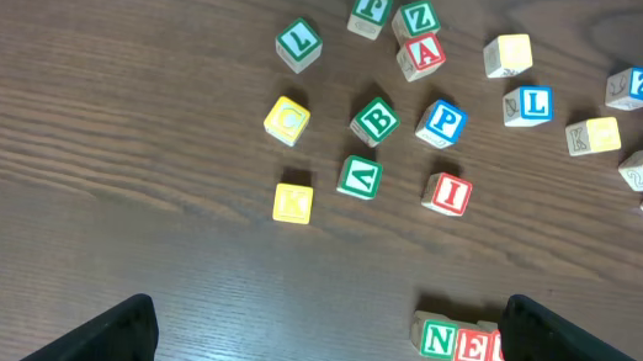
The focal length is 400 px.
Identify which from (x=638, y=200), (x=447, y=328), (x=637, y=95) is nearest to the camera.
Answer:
(x=447, y=328)

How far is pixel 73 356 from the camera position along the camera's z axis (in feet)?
0.220

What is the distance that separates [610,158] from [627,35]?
0.429ft

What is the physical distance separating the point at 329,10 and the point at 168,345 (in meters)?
0.336

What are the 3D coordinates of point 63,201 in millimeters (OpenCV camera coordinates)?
(-224, 18, 347)

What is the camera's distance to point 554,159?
1.261ft

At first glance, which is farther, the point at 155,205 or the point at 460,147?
the point at 460,147

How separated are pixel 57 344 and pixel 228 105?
1.024 feet

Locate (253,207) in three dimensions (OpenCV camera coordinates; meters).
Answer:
(-0.061, 0.024, 0.359)

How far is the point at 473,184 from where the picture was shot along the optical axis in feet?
1.234

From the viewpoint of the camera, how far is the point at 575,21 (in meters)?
0.397

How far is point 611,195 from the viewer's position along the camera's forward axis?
0.386 meters

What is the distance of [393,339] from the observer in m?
0.360

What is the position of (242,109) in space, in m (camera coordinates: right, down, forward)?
(-0.072, -0.065, 0.365)

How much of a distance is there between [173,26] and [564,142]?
1.278 feet

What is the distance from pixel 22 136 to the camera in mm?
348

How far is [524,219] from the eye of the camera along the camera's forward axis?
37.7cm

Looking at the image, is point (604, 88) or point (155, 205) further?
point (604, 88)

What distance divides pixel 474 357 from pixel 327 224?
16.8cm

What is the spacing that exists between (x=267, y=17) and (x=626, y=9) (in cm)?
36.7

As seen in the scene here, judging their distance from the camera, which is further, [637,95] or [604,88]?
[604,88]

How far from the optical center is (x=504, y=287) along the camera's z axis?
371 millimetres

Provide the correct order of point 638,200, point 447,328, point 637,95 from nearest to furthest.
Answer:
point 447,328
point 637,95
point 638,200
